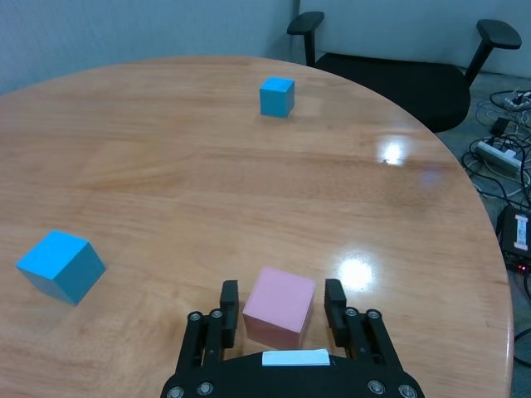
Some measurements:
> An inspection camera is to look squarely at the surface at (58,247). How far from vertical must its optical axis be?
0°
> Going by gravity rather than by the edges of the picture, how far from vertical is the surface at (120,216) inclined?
90°
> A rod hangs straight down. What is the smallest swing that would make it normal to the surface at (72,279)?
90°
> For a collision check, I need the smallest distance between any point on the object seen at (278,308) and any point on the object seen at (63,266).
10.8 centimetres
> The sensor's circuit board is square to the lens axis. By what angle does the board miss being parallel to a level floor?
46°
